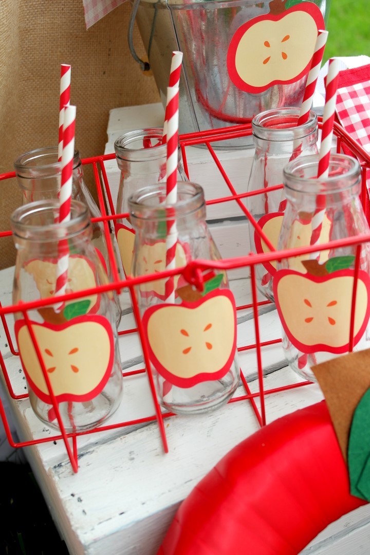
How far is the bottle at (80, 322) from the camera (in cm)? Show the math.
Edges: (53, 200), (76, 431)
Actual size ≈ 13.9 cm
Size in pixels = √((76 - 53)² + (431 - 200)²) = 232 px
Focal length ≈ 660 px
Distance = focal length · actual size / size in pixels = 660 · 13.9 / 232 = 39.5 cm
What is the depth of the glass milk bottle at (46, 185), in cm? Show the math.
Edges: (52, 147), (117, 326)
Actual size ≈ 13.4 cm
Size in pixels = √((117 - 52)² + (326 - 147)²) = 190 px
Distance = focal length · actual size / size in pixels = 660 · 13.4 / 190 = 46.5 cm
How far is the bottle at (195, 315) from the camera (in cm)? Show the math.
Edges: (160, 184), (207, 413)
Actual size ≈ 14.1 cm
Size in pixels = √((207 - 160)² + (413 - 184)²) = 234 px
Distance = focal length · actual size / size in pixels = 660 · 14.1 / 234 = 39.8 cm
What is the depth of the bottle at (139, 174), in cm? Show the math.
Edges: (127, 132), (129, 276)
Actual size ≈ 10.3 cm
Size in pixels = √((129 - 127)² + (276 - 132)²) = 144 px
Distance = focal length · actual size / size in pixels = 660 · 10.3 / 144 = 47.2 cm
